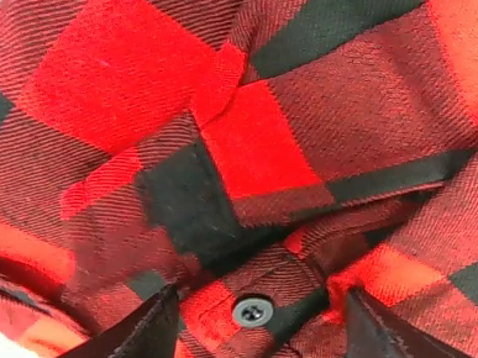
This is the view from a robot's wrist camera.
Could you work out how far sideways the hand must move to line up with the flannel? In m, please.
Answer:
right 0.035
